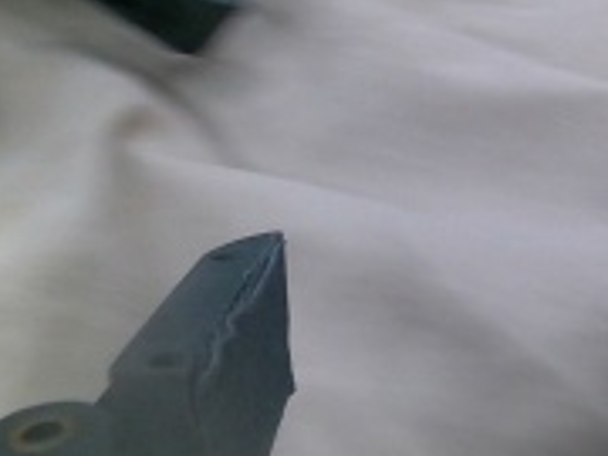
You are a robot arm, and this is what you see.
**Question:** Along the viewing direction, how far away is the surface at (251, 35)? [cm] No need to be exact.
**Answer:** ~22 cm

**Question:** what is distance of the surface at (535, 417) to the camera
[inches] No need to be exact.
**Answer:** ~6 in

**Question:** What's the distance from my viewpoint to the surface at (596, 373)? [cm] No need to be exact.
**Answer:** ~14 cm

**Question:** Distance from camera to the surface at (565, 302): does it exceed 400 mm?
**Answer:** No

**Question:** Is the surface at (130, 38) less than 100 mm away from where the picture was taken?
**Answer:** No

